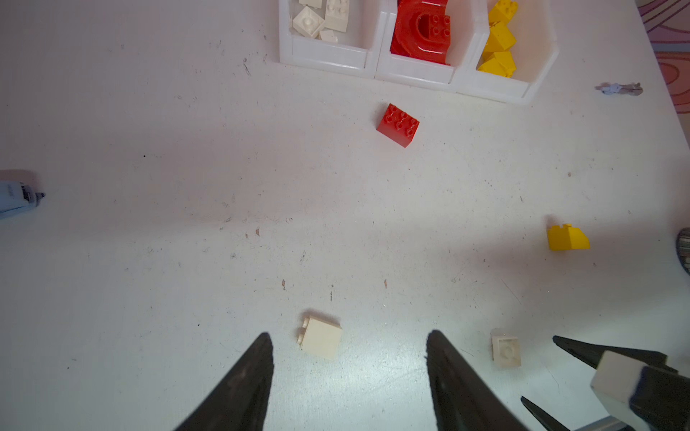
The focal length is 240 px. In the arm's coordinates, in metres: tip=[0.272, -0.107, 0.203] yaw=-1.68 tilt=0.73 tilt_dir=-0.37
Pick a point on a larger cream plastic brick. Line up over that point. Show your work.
Larger cream plastic brick: at (321, 337)
Going straight down, the gripper lands at: (309, 299)
Gap right in the image ≈ 0.013 m
Gap up in the image ≈ -0.036 m
Image right, in the arm's axes = (cos(yaw), sin(yaw)) = (cos(-1.68), sin(-1.68)) = (-0.109, -0.994)
Image up, in the arm's axes = (-sin(yaw), cos(yaw)) = (0.994, -0.109)
Move = gap right × image right + gap up × image up = 0.013 × (-0.109, -0.994) + (-0.036) × (0.994, -0.109) = (-0.037, -0.009) m
Target = tip + move = (0.272, -0.107) + (-0.037, -0.009) = (0.235, -0.116) m
Distance to move = √((-0.037)² + (-0.009)²) = 0.038 m
Lined up to begin with (within 0.02 m)? 0.038 ≥ 0.02, so no
